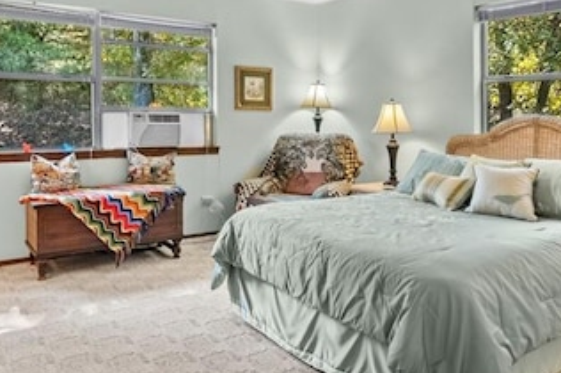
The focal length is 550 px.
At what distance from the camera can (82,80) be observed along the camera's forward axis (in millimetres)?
4768

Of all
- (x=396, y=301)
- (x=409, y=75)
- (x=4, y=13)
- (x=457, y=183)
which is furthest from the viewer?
(x=409, y=75)

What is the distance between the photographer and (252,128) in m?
5.77

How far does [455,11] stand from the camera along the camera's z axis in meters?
4.63

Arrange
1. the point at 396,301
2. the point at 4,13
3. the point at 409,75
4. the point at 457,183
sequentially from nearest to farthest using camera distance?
the point at 396,301 < the point at 457,183 < the point at 4,13 < the point at 409,75

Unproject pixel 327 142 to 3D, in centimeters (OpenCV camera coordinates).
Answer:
(47, -45, 558)

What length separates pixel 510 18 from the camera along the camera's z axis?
4335 millimetres

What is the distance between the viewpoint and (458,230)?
2.88 metres

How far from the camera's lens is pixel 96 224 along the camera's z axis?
4.27 meters

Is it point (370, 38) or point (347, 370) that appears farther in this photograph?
point (370, 38)

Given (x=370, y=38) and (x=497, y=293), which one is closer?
(x=497, y=293)

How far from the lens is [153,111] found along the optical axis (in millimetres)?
5176

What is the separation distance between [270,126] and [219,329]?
3.03 metres

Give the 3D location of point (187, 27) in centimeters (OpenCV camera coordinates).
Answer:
(-91, -156, 528)

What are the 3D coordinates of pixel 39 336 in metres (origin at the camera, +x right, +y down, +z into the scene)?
(-1.34, 0.83, 3.12)

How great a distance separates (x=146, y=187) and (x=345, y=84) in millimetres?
2429

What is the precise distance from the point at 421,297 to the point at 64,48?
151 inches

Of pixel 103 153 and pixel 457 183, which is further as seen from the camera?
pixel 103 153

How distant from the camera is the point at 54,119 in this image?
15.3 ft

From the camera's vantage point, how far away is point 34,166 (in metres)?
4.35

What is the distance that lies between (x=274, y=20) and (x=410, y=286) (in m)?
4.25

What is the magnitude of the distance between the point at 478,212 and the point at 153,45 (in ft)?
10.9

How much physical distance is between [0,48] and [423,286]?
388cm
